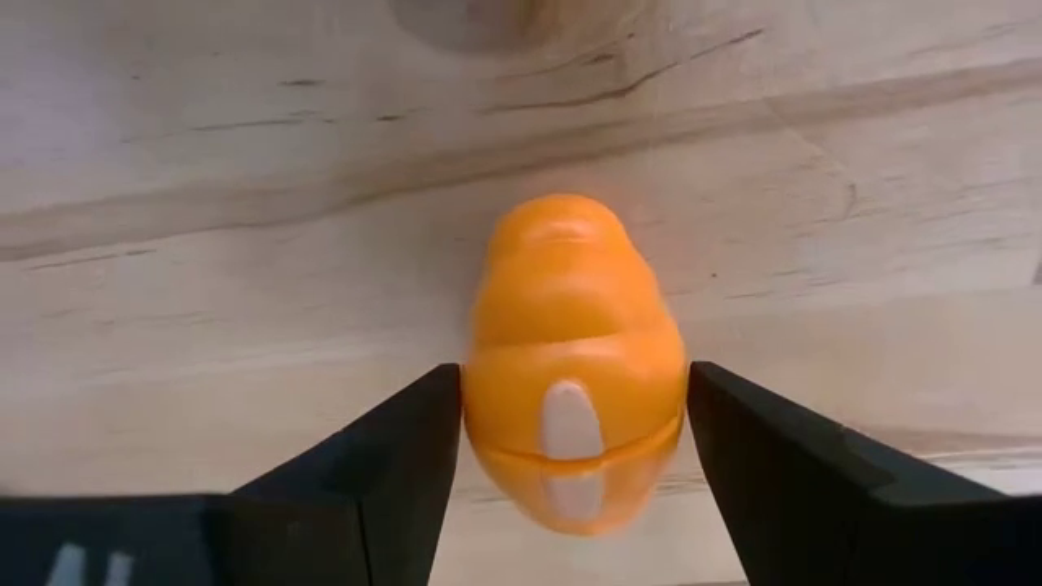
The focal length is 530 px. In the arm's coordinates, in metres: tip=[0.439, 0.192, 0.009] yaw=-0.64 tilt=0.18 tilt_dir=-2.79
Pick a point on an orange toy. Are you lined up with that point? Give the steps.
Orange toy: at (577, 363)
Going straight down, the gripper lands at: (583, 385)
Error right in the picture: about -0.001 m
Error up in the picture: about 0.017 m
Picture right, in the arm's axes = (cos(yaw), sin(yaw)) = (cos(-0.64), sin(-0.64)) = (0.802, -0.597)
Picture up, in the arm's axes = (-sin(yaw), cos(yaw)) = (0.597, 0.802)
Move = error right * picture right + error up * picture up = -0.001 * (0.802, -0.597) + 0.017 * (0.597, 0.802) = (0.009, 0.014) m
Target = tip + move = (0.439, 0.192) + (0.009, 0.014) = (0.448, 0.206) m
Length of the move = sqrt(0.009^2 + 0.014^2) = 0.017 m
Lined up (within 0.02 m)? 0.017 < 0.02, so yes
